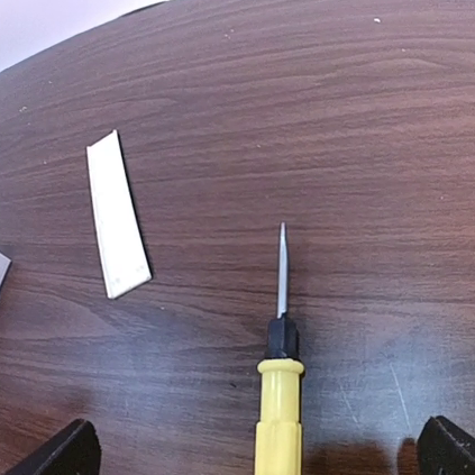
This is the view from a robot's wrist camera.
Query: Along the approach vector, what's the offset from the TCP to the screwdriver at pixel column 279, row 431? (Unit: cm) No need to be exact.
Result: 3 centimeters
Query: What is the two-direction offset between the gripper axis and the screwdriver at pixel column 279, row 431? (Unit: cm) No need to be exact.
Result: right by 1 centimeter / down by 3 centimeters
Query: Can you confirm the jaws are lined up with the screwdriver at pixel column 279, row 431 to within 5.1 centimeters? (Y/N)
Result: Y
